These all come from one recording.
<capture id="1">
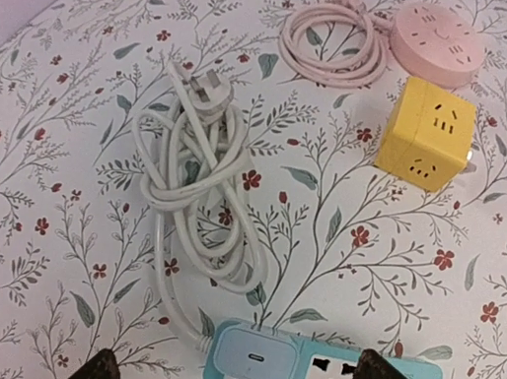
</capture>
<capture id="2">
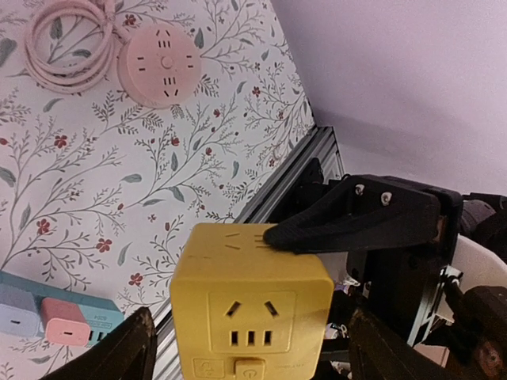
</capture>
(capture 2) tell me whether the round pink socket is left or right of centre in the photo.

Left

